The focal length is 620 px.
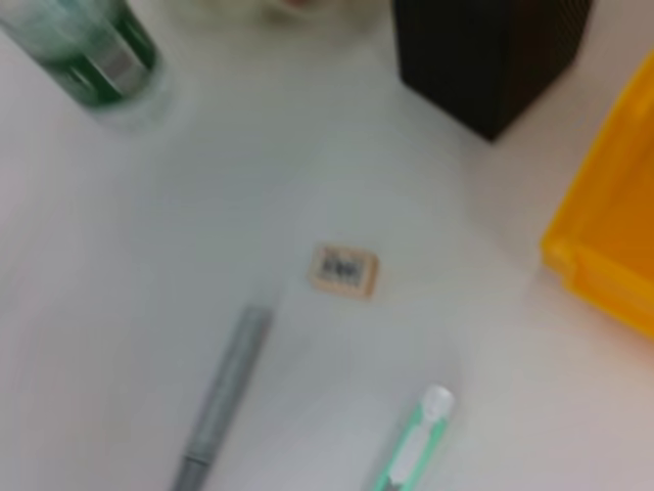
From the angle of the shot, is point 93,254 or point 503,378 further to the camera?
point 93,254

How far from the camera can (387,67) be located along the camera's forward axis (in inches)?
14.81

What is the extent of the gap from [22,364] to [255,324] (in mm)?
130

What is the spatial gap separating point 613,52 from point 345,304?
0.206 m

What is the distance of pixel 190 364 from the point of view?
1.053 feet

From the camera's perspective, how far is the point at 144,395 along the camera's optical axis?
12.56 inches

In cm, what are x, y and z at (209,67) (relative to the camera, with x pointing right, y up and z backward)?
(-8.0, 11.6, -40.1)

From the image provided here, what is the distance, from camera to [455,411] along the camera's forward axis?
0.954 ft

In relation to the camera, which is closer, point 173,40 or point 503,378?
point 503,378

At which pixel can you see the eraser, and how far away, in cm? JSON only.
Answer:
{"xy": [345, 269], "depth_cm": 31.9}

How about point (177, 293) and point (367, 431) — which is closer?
point (367, 431)

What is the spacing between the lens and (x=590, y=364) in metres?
0.289

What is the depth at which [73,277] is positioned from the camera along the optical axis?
0.354 metres

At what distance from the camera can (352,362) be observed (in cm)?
30.7

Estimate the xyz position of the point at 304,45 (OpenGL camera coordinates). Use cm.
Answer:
(-1.9, 12.8, -39.5)

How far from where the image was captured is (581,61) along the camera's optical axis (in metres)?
0.351

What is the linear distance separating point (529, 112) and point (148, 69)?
216 millimetres

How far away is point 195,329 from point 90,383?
61 mm
